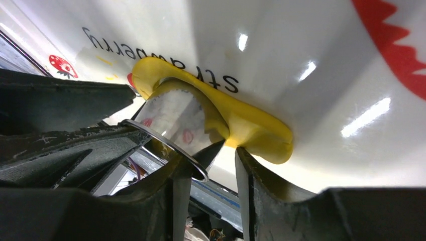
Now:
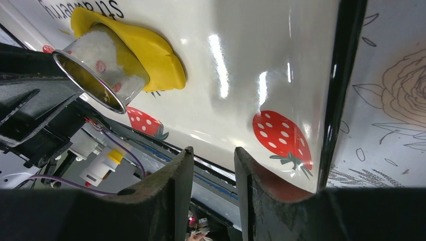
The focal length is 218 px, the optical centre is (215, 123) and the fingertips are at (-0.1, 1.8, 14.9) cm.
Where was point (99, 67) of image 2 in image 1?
[186, 137]
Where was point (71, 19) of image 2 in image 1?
[136, 63]
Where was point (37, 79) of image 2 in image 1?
[94, 135]
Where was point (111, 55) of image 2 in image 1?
[200, 123]
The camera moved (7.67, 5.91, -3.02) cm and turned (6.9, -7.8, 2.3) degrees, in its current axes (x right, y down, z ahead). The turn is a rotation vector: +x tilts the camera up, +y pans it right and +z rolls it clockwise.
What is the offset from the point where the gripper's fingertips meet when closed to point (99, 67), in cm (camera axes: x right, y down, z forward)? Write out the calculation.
Same point in image 1: (186, 137)
Lens distortion: small
Corrected for the turn = (186, 137) rotated by (-6.9, 7.8, -2.3) degrees = (217, 164)
Shift in x = 217 - 99 = 118 px
Pixels from centre = 217 - 215 = 2 px
Depth = (focal length · move right - pixels from centre · move ahead) / shift = (218 · 7.67 - 2 · (-3.02)) / 118 = (1672.06 - (-6.04)) / 118 = 1678.1 / 118 = 14.2 cm
Right of the camera = (x - centre x) · depth / focal length = (99 - 215) · 14.2 / 218 = -7.6 cm
Down from the camera = (y - centre y) · depth / focal length = (67 - 123) · 14.2 / 218 = -3.6 cm
Offset = (right, down, depth) - fingertips = (-7.6, -3.6, 14.2) - (-0.1, 1.8, 14.9) = (-7.5, -5.4, -0.7) cm
Between the fingers? no
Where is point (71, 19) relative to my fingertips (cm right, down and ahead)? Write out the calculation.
Same point in image 1: (136, 63)
Lens distortion: small
Corrected for the turn = (136, 63) rotated by (-6.9, 7.8, -2.3) degrees = (168, 95)
Shift in x = 168 - 71 = 97 px
Pixels from centre = 168 - 215 = -47 px
Depth = (focal length · move right - pixels from centre · move ahead) / shift = (218 · 7.67 - (-47) · (-3.02)) / 97 = (1672.06 - 141.94) / 97 = 1530.12 / 97 = 15.8 cm
Right of the camera ≈ -10.6 cm
Down from the camera ≈ -7.6 cm
Offset = (right, down, depth) - fingertips = (-10.6, -7.6, 15.8) - (-0.1, 1.8, 14.9) = (-10.5, -9.4, 0.9) cm
Between the fingers? no
